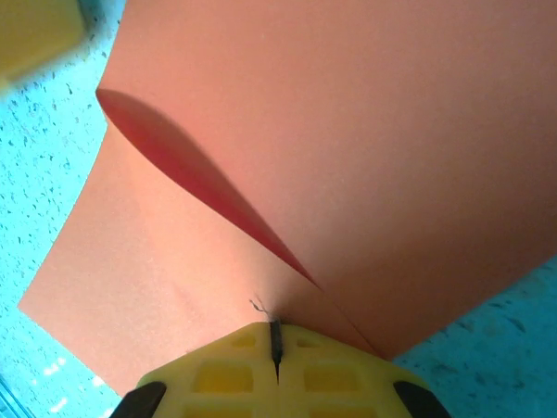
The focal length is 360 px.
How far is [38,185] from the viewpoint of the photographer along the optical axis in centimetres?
14.1

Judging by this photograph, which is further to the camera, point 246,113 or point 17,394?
point 17,394

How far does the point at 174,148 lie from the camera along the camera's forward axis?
3.65 inches

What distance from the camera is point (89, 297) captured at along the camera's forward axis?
0.496 ft

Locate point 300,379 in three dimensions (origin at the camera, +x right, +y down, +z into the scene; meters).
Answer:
(0.004, 0.030, 0.064)

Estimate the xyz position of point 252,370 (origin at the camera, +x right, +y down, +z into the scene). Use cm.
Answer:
(-0.5, 3.0, 6.8)

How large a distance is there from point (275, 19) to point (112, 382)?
172 millimetres

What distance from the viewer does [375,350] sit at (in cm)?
7.8

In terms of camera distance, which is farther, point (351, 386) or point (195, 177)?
point (195, 177)

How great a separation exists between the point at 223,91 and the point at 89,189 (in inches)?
2.79

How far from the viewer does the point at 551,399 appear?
0.202 ft

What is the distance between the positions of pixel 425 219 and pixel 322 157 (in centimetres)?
2.2

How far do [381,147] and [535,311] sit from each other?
3.6cm

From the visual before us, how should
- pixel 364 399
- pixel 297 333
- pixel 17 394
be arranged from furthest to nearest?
1. pixel 17 394
2. pixel 297 333
3. pixel 364 399

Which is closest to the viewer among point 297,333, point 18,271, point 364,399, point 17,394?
point 364,399

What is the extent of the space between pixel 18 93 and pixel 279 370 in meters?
0.131

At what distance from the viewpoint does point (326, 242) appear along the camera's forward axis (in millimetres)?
76

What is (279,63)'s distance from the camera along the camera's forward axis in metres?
0.068

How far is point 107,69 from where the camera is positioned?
0.096m

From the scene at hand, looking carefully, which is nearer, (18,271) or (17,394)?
(18,271)

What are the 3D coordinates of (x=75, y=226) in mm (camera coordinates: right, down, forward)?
(-77, 7, 136)

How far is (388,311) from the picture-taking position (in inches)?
2.88
